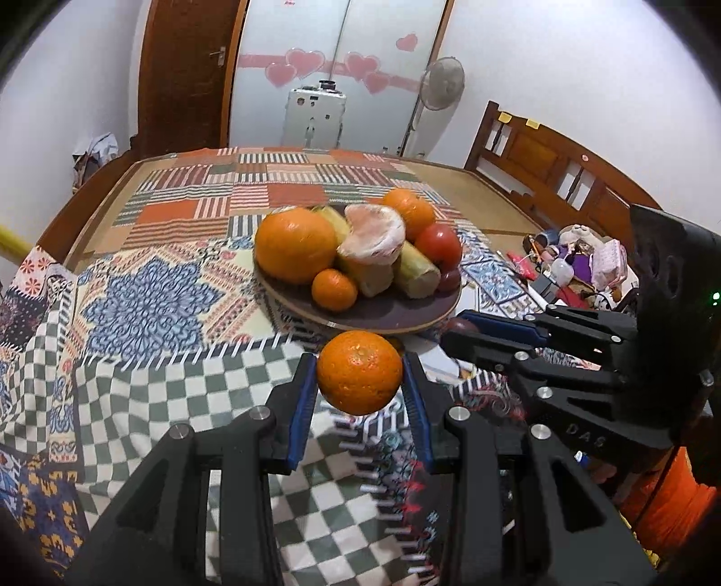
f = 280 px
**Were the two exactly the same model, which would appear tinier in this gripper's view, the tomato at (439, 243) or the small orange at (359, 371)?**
the tomato

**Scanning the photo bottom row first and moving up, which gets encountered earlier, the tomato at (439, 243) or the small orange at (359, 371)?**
the small orange

